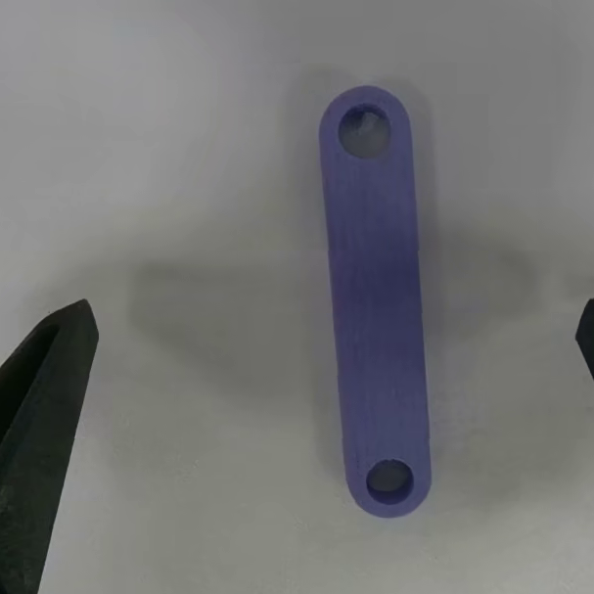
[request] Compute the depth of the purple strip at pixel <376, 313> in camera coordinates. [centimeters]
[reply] Depth: 12.8 cm.
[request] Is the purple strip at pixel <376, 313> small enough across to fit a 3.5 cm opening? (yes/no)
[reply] yes
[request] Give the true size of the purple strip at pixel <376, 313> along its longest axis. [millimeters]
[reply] My estimate is 88 mm.
